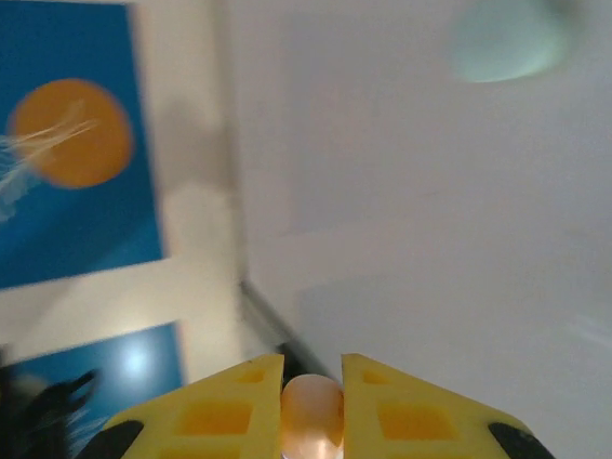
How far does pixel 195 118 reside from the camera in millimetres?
720

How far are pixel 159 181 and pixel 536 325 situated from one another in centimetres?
62.6

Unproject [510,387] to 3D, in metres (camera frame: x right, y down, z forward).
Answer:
(0.129, 0.099, 0.267)

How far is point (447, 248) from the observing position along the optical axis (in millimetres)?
298

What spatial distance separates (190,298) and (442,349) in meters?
0.573

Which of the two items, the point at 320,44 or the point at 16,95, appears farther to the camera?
the point at 16,95

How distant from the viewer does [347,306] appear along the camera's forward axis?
0.447m

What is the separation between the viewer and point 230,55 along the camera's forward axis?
0.665 meters

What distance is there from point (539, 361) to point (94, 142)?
661mm

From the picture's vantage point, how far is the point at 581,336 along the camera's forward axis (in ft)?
0.718

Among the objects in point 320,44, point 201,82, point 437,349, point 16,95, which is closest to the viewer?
point 437,349

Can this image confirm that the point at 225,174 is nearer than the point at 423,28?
No

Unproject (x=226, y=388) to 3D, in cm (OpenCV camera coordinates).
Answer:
(-1.4, 2.8, 7.4)

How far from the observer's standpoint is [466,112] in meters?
0.262

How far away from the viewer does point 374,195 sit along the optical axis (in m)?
0.368

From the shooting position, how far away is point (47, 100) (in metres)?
0.620
